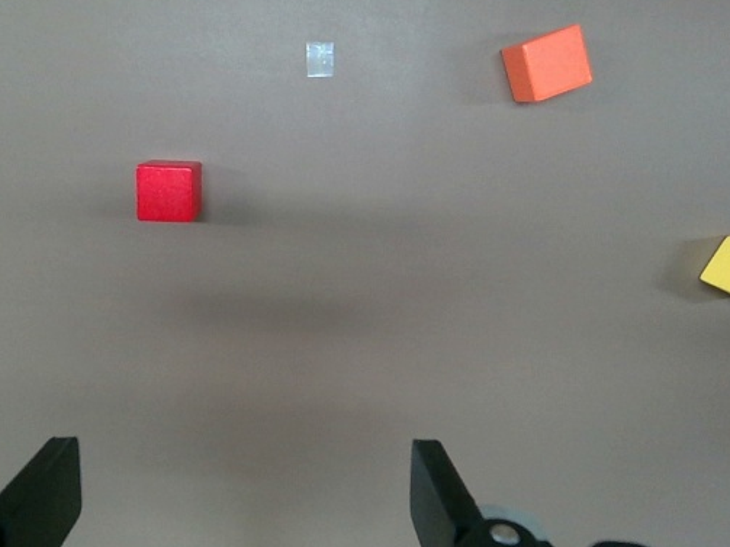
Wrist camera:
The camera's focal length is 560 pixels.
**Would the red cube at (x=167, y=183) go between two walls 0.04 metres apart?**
No

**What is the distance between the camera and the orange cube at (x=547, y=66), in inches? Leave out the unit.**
18.3

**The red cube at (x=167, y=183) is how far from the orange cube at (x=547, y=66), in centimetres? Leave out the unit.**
33.6

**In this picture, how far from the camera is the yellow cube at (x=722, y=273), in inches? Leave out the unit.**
21.2

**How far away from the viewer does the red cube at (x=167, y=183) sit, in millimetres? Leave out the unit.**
490

